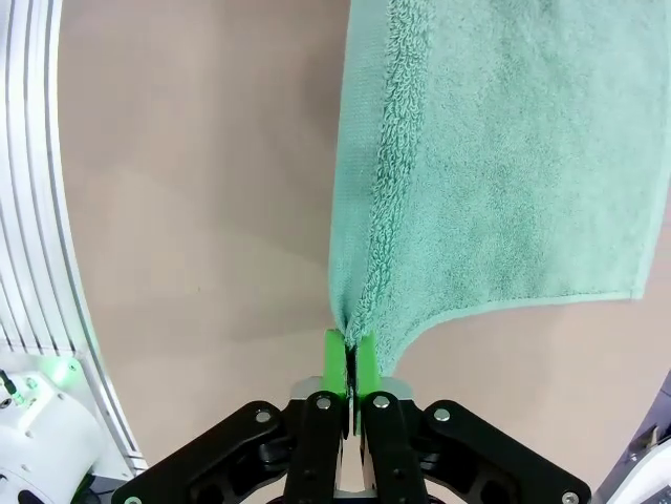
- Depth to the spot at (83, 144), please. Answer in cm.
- 18.0 cm
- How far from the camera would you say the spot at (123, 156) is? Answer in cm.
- 18.7 cm
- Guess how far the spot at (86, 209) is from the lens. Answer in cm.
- 19.4 cm
